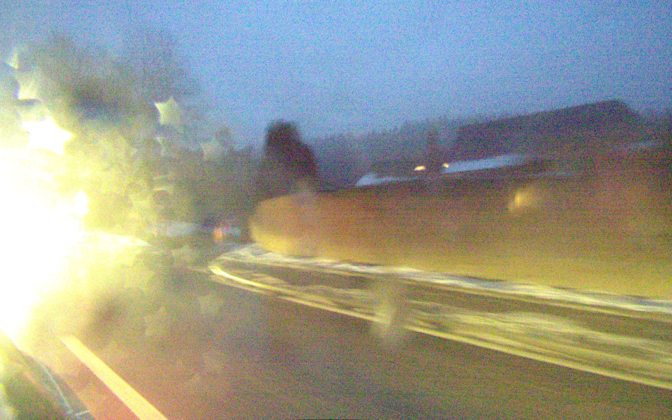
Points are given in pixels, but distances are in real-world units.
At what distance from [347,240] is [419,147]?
283 cm

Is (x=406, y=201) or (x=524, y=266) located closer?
(x=524, y=266)

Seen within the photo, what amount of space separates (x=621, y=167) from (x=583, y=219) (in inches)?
35.2

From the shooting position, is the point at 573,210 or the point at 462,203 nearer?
the point at 573,210

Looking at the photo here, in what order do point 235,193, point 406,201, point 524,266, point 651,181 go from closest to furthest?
point 651,181
point 524,266
point 406,201
point 235,193

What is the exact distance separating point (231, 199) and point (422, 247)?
63.9 meters

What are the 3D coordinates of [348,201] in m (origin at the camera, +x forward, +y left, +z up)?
(8.43, -0.43, 0.16)

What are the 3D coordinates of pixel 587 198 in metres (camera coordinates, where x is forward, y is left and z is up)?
(5.31, -3.90, 0.15)

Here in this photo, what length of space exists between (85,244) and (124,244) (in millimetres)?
1724

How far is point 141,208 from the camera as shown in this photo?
29002 millimetres

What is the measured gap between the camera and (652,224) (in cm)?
482

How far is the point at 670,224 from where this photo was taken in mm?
4691

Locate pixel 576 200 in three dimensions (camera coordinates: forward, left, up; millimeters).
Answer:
(5381, -3789, 125)

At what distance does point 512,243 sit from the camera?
5995mm

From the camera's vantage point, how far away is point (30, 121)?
26.1m

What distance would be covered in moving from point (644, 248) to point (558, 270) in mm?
1107

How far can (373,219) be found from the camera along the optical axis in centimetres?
801

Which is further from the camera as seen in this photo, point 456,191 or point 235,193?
point 235,193

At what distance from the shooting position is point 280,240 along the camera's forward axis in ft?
35.4

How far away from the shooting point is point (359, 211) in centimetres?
828

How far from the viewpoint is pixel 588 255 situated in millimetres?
5331

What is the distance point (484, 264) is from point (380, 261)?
89.1 inches

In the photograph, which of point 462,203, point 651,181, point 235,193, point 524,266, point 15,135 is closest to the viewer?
point 651,181
